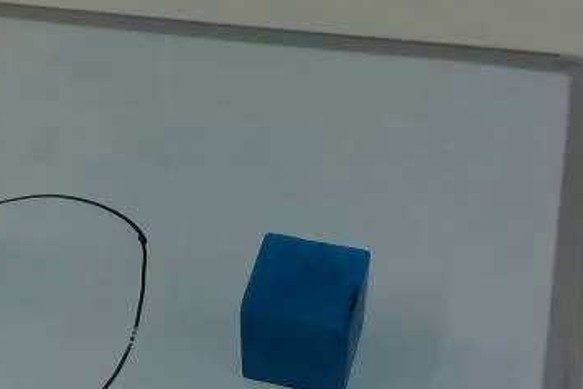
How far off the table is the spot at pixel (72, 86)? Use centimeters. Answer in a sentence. The spot at pixel (72, 86) is 0.0 centimeters above the table.
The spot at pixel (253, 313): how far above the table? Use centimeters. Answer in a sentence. The spot at pixel (253, 313) is 5.4 centimeters above the table.
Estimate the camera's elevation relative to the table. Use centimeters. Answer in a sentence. The lens's height over the table is 37.3 centimeters.
